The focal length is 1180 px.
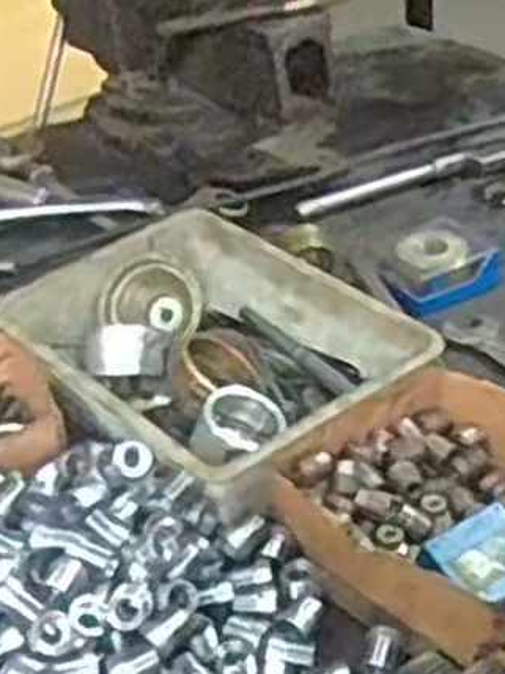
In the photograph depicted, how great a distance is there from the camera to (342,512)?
0.624 meters

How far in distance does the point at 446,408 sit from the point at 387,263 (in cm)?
18.6

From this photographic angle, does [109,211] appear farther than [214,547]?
Yes

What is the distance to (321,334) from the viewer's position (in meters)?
0.757

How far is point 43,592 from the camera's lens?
0.564 m

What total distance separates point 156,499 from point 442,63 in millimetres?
719

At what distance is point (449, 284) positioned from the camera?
2.687 ft

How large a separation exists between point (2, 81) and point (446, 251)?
1.663 metres

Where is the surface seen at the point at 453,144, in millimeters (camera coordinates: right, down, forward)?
(169, -161, 1009)

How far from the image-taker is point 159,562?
1.901 ft

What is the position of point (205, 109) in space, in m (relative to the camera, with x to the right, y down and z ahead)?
(-0.043, -0.204, 1.087)

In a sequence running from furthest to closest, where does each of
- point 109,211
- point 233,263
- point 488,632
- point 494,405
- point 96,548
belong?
point 109,211 > point 233,263 > point 494,405 > point 96,548 > point 488,632

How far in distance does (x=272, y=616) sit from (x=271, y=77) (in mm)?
551

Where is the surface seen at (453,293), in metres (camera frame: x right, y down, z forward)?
(0.139, -0.029, 0.819)

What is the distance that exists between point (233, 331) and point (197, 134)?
335 mm

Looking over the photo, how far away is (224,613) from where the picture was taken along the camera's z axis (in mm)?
585

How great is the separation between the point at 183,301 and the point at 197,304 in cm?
1.6

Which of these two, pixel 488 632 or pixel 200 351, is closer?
pixel 488 632

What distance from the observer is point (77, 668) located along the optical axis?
1.795 ft

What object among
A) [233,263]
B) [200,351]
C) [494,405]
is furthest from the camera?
[233,263]

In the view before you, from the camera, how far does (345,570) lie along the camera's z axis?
60.2 cm

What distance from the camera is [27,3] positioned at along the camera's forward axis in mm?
2303

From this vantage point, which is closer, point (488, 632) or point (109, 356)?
point (488, 632)
